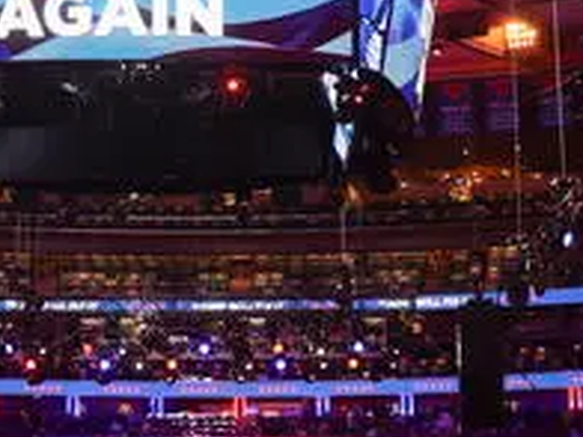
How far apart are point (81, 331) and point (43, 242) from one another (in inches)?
137

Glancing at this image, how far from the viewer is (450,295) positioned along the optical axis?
51.7 m

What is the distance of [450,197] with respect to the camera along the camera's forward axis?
52.0 m

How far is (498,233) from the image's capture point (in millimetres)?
51730

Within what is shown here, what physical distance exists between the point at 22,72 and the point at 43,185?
358 centimetres

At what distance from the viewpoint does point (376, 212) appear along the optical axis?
52583 mm

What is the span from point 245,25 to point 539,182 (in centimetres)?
3473

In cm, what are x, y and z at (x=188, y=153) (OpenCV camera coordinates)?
(-127, -81, 2038)

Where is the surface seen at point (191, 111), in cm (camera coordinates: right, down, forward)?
(-122, -131, 2016)

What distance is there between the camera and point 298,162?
20.5 metres

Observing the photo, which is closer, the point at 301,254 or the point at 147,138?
the point at 147,138

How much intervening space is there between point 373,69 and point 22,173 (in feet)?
16.7

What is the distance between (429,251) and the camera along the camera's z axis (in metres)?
52.3

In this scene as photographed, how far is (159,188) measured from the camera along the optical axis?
68.1 feet

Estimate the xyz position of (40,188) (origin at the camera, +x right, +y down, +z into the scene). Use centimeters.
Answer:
(-322, -38, 2100)

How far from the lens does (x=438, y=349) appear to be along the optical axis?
5304cm

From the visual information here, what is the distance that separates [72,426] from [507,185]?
50.2 ft

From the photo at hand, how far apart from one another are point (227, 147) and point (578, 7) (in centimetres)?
1359

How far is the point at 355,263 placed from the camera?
171ft
